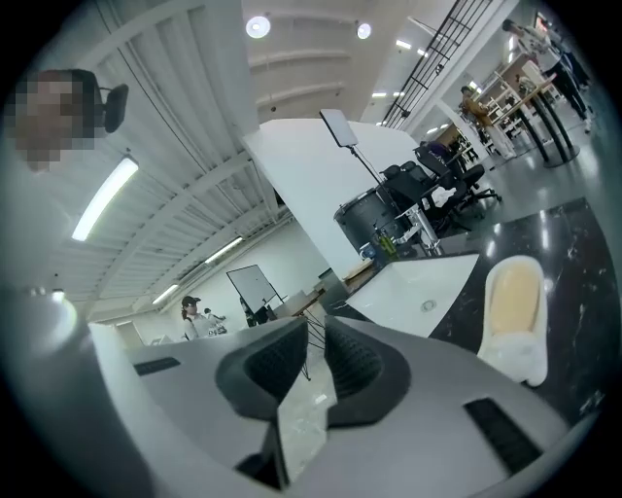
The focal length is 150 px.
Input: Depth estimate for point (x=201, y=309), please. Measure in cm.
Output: roughly 396.8 cm
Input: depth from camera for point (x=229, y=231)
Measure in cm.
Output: roughly 371.1 cm
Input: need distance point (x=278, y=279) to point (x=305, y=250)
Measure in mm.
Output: roughly 1392 mm
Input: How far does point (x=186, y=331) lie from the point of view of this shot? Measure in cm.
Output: roughly 145.1 cm
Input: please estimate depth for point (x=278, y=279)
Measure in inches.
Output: roughly 191.7 in
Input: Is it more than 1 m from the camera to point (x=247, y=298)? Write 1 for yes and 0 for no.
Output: 1
